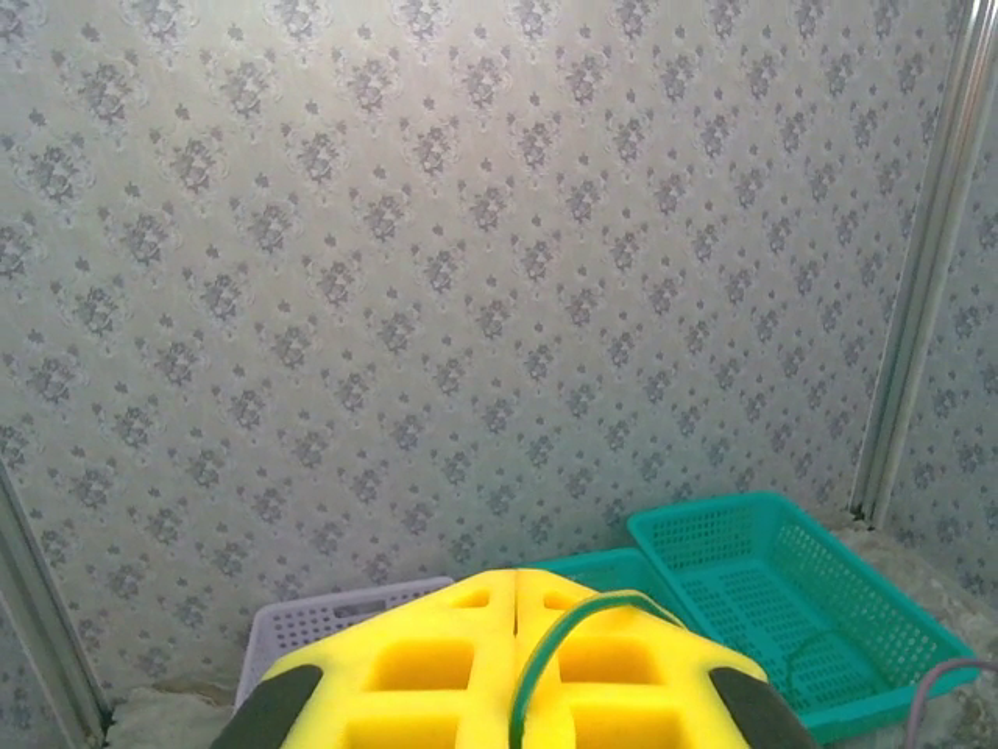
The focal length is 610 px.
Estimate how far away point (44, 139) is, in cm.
53.9
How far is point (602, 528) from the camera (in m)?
0.91
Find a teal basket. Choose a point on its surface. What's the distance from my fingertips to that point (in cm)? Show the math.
Where the fingertips would meet: at (515, 605), depth ~ 9.3 cm
Teal basket: at (767, 584), depth ~ 88.9 cm
Forward = object depth - fingertip depth = 88.9 - 9.3 = 79.6 cm
Right of the fingertips ~ 38.1 cm
Down from the fingertips ~ 27.0 cm
Straight-line distance = sqrt(forward**2 + right**2 + down**2) = sqrt(79.6**2 + 38.1**2 + 27.0**2) = 92.3 cm
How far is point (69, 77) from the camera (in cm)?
52.8
